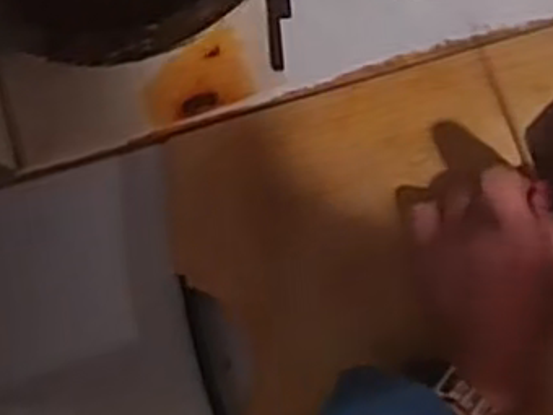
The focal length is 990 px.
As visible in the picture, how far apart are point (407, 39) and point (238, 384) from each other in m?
0.24

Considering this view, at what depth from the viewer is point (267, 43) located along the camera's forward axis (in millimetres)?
618

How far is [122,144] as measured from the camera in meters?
0.63

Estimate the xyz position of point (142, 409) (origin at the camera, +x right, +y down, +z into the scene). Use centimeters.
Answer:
(-8.0, 12.2, 60.9)

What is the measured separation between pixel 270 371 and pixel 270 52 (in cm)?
19.5

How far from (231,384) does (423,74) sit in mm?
226

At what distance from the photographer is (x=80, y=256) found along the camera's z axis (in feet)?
2.06

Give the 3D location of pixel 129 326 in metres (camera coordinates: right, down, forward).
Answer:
(-0.091, 0.074, 0.629)

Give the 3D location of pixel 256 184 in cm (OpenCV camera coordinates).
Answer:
(-1.2, -1.4, 61.2)

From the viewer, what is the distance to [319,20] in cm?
61.6

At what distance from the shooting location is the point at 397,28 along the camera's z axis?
2.013 feet

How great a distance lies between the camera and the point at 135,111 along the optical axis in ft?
2.05

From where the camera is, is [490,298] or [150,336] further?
[150,336]

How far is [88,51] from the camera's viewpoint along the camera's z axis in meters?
0.51

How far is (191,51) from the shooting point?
620 millimetres

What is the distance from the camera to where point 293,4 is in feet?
2.02

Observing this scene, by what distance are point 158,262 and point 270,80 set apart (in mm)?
138

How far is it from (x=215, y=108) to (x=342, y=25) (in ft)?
0.31

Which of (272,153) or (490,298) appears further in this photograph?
(272,153)

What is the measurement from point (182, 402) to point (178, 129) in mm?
169
